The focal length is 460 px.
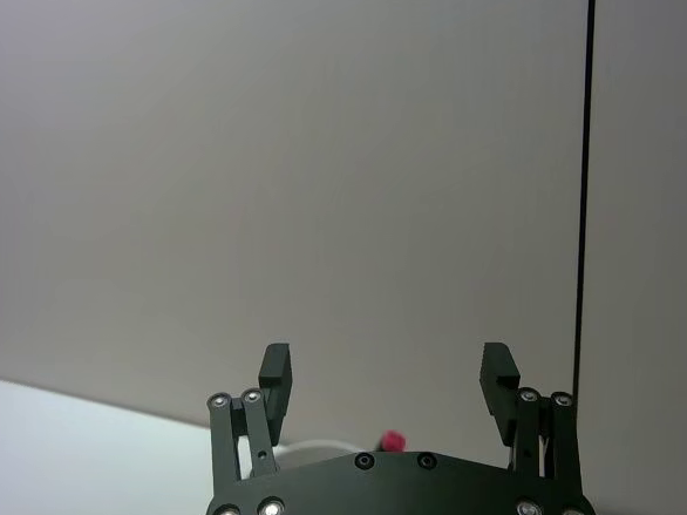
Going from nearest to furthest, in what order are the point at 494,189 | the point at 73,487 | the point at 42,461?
the point at 494,189
the point at 73,487
the point at 42,461

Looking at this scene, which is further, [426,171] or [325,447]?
[426,171]

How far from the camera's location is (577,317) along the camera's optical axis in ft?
1.13

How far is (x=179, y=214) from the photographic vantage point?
479mm

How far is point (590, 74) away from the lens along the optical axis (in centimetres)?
30.3

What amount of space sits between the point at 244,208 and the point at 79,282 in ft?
0.90

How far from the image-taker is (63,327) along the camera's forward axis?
2.004ft

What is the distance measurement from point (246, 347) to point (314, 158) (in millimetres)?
215

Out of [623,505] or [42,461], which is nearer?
[623,505]

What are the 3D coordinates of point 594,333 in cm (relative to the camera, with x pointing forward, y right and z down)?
(34.0, 19.0, 5.8)

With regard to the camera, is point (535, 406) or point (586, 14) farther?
point (586, 14)

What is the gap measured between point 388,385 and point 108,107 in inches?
15.66

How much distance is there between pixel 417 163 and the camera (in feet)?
1.20

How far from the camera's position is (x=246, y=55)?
0.40m

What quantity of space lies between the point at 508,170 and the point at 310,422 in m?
0.32

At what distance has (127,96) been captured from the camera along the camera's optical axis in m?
0.47

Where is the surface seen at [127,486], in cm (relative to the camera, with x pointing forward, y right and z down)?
(44.5, -20.8, 22.1)

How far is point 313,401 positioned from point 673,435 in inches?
12.19

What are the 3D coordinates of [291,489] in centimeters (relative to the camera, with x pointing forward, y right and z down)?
(10.6, -1.2, 5.4)

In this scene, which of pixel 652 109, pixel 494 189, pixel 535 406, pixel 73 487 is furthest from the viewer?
pixel 73 487

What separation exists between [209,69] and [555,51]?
29.1cm

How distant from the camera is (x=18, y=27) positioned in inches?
19.59

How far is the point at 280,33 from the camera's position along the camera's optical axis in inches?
15.20
